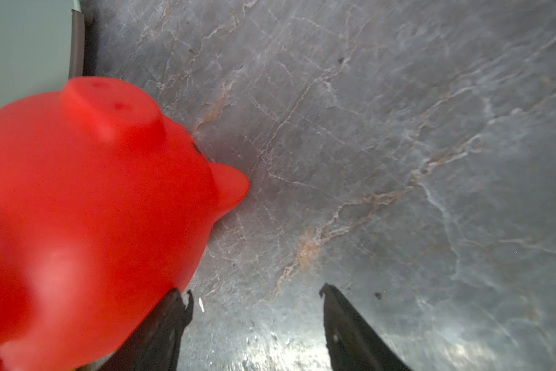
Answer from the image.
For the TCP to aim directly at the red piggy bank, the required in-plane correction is 54 millimetres to the left and 49 millimetres up.
